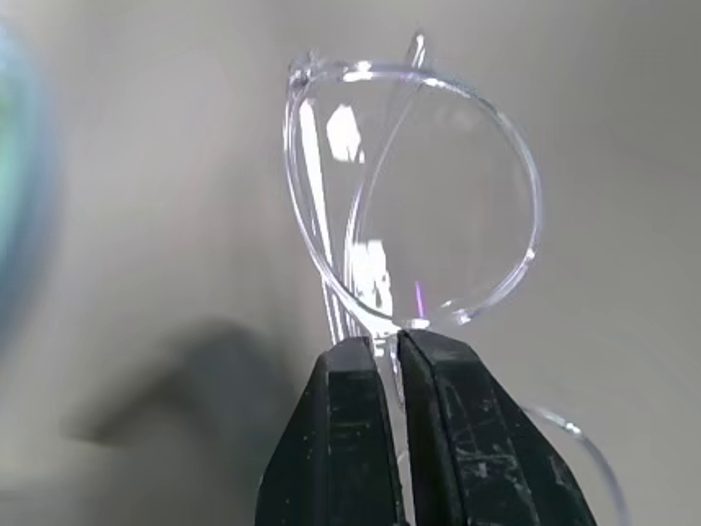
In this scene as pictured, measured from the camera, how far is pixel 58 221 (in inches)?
8.25

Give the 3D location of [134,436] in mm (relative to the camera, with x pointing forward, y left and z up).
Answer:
(179, 61, -49)

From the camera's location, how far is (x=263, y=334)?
0.176 metres

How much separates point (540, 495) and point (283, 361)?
0.114 meters

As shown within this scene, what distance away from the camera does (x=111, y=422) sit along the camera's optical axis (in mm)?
182

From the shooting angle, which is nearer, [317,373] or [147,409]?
[317,373]

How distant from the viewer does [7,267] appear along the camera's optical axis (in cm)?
20.8

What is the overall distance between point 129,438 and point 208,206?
0.072m

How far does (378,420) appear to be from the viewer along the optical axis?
2.88 inches

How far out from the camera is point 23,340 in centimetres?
19.8

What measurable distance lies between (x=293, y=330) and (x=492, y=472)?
112 millimetres

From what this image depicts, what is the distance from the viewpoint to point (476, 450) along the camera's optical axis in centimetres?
6.8

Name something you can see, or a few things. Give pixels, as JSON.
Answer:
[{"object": "clear-framed glasses", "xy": [451, 201]}]

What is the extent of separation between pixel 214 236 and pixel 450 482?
0.139 metres

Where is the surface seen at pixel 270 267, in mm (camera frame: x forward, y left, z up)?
(181, 23, -1)

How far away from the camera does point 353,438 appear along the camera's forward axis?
0.230 feet

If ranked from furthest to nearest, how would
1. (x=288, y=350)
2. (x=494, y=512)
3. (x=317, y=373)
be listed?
(x=288, y=350) > (x=317, y=373) > (x=494, y=512)
